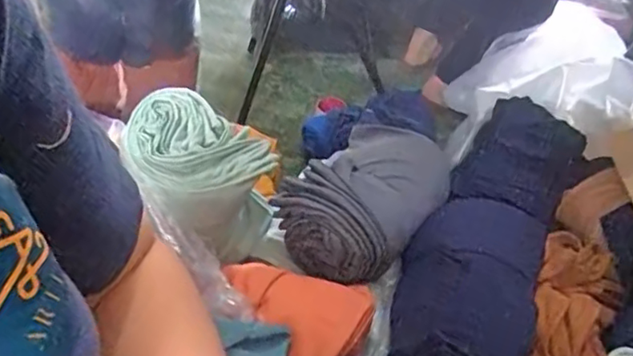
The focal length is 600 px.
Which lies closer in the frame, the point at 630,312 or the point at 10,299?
the point at 10,299

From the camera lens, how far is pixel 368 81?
181.6 cm

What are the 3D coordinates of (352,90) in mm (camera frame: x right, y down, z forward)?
(111, -272, 1864)

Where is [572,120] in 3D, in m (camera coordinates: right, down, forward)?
(0.614, -0.137, 1.440)

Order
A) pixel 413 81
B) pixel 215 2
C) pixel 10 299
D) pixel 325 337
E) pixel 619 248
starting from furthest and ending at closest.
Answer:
pixel 215 2, pixel 413 81, pixel 619 248, pixel 325 337, pixel 10 299

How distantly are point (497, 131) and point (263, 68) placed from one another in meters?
0.694

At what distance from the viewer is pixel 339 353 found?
89.3 cm

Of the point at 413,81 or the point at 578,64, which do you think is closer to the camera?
the point at 578,64

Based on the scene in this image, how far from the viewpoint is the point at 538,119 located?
1.466m

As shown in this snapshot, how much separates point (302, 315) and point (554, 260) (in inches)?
18.71

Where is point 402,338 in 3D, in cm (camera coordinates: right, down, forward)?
(13.1, 24.5, 91.6)

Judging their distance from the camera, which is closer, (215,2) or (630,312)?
(630,312)

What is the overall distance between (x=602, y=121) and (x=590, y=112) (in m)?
0.036

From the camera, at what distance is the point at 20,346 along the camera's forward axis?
19.6cm

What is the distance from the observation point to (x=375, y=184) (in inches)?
41.24

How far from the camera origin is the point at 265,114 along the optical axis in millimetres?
1744

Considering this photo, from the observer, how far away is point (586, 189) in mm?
1406

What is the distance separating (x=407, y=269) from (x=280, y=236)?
0.239m

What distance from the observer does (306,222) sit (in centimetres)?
100.5

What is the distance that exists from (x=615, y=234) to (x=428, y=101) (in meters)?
0.634

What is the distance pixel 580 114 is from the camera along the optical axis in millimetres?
1458

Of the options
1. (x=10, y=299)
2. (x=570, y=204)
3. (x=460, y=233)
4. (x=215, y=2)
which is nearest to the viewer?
(x=10, y=299)

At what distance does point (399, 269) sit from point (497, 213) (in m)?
0.212
